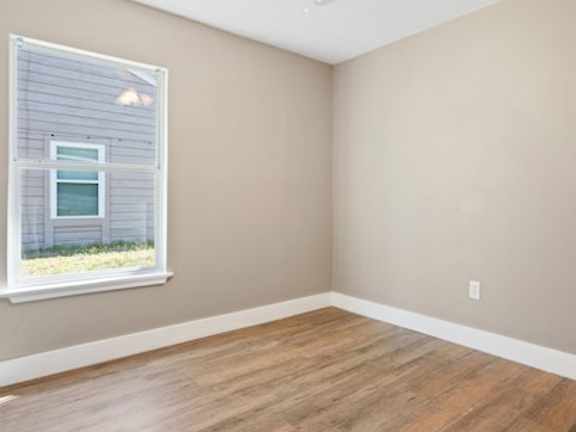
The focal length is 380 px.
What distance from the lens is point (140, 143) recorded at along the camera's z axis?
9.57 feet

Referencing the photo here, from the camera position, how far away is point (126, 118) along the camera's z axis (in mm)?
2860

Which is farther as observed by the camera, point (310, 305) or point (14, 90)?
point (310, 305)

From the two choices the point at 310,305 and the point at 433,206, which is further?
the point at 310,305

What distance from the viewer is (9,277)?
2480 millimetres

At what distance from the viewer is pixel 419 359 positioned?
251 centimetres

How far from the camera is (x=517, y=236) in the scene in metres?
2.35

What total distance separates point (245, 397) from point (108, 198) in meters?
1.64

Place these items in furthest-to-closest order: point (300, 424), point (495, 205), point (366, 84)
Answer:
point (366, 84) → point (495, 205) → point (300, 424)

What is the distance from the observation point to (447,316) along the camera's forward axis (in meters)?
2.80

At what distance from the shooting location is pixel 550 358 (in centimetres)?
220

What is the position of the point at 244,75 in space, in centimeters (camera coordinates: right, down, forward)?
(-33, -118, 324)

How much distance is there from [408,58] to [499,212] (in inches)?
58.3

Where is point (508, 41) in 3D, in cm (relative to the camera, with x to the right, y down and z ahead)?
(149, -118, 235)

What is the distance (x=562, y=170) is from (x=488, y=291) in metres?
0.94

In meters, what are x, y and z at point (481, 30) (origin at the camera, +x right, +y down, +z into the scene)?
(1.38, -1.32, 2.50)

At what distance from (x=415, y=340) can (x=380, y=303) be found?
1.82 feet

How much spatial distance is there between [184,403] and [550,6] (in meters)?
3.14

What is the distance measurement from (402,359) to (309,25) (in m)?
2.54

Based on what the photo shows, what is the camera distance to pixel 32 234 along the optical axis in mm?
2595

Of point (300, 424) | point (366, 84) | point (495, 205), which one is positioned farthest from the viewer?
point (366, 84)

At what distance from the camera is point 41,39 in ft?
8.19

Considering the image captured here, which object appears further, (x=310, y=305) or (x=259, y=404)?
(x=310, y=305)
